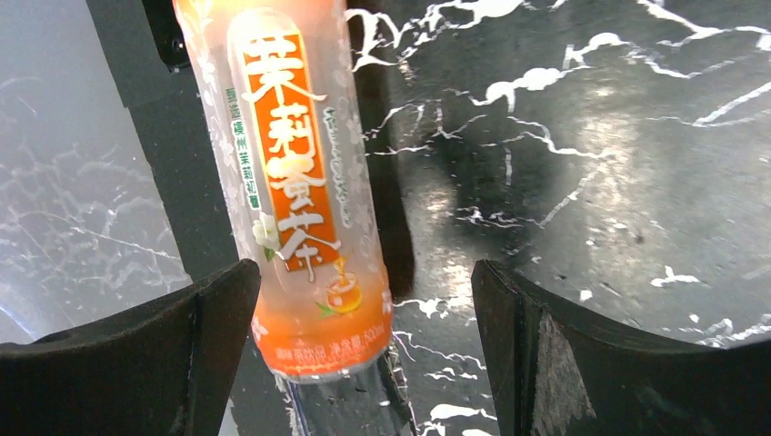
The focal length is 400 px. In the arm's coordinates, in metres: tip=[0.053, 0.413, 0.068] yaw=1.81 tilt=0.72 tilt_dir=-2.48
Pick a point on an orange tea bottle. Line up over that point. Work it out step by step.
Orange tea bottle: pixel (268, 45)
Where the gripper would land: (381, 252)
Error right in the picture ≈ -0.033 m
Error up in the picture ≈ 0.079 m
Picture right, in the arm's axes = (cos(yaw), sin(yaw)) = (cos(1.81), sin(1.81)) = (-0.237, 0.972)
Picture up, in the arm's axes = (-sin(yaw), cos(yaw)) = (-0.972, -0.237)
Move = error right × picture right + error up × picture up = -0.033 × (-0.237, 0.972) + 0.079 × (-0.972, -0.237) = (-0.069, -0.051) m
New position = tip + move = (0.053, 0.413) + (-0.069, -0.051) = (-0.016, 0.362) m
Length of the move = √((-0.069)² + (-0.051)²) = 0.086 m
Lined up already (within 0.02 m)? 0.086 ≥ 0.02, so no
